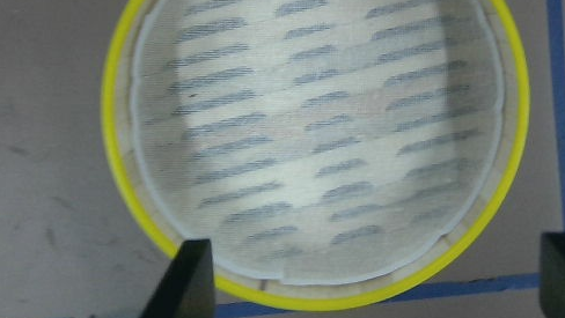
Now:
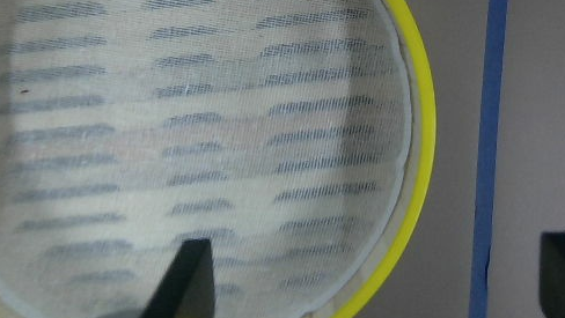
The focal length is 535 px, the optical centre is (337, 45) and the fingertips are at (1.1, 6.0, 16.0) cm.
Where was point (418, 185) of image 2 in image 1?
[520, 120]
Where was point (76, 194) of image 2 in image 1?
[243, 171]
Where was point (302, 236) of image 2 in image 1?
[425, 179]
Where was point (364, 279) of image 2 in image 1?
[486, 199]
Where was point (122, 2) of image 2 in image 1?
[258, 14]
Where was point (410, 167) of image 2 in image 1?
[508, 109]
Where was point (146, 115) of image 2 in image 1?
[289, 100]
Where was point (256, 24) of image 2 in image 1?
[365, 16]
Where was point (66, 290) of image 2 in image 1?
[247, 247]
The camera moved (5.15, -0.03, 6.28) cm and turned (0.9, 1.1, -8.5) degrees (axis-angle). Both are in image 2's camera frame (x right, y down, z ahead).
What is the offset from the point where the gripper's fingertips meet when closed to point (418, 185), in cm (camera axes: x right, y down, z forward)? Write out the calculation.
In image 1: (520, 120)
Lens distortion: small
Corrected for the turn = (520, 120) rotated by (-0.9, -1.1, 8.5) degrees = (495, 153)
Disparity in x = 495 − 418 = 77 px
Pixels from centre = 495 − 337 = 158 px
Depth = (focal length × move right − pixels from centre × move ahead) ÷ disparity = (535 × 5.15 − 158 × 6.28) ÷ 77 = (2755.25 − 992.24) ÷ 77 = 1763.01 ÷ 77 = 22.9 cm
Right of the camera = (x − centre x) × depth ÷ focal length = (418 − 337) × 22.9 ÷ 535 = 3.5 cm
Down from the camera = (y − centre y) × depth ÷ focal length = (185 − 45) × 22.9 ÷ 535 = 6.0 cm
From the fingertips = (right, down, depth) − fingertips = (3.5, 6.0, 22.9) − (1.1, 6.0, 16.0) = (2.4, 0.0, 6.9) cm
Between the fingers? no
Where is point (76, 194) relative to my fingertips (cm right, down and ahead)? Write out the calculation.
In image 1: (243, 171)
Lens distortion: small
Corrected for the turn = (243, 171) rotated by (-0.9, -1.1, 8.5) degrees = (214, 164)
Disparity in x = 214 − 76 = 138 px
Pixels from centre = 214 − 337 = -123 px
Depth = (focal length × move right − pixels from centre × move ahead) ÷ disparity = (535 × 5.15 − (-123) × 6.28) ÷ 138 = (2755.25 − (-772.44)) ÷ 138 = 3527.69 ÷ 138 = 25.6 cm
Right of the camera = (x − centre x) × depth ÷ focal length = (76 − 337) × 25.6 ÷ 535 = -12.5 cm
Down from the camera = (y − centre y) × depth ÷ focal length = (194 − 45) × 25.6 ÷ 535 = 7.1 cm
From the fingertips = (right, down, depth) − fingertips = (-12.5, 7.1, 25.6) − (1.1, 6.0, 16.0) = (-13.6, 1.1, 9.6) cm
Between the fingers? no
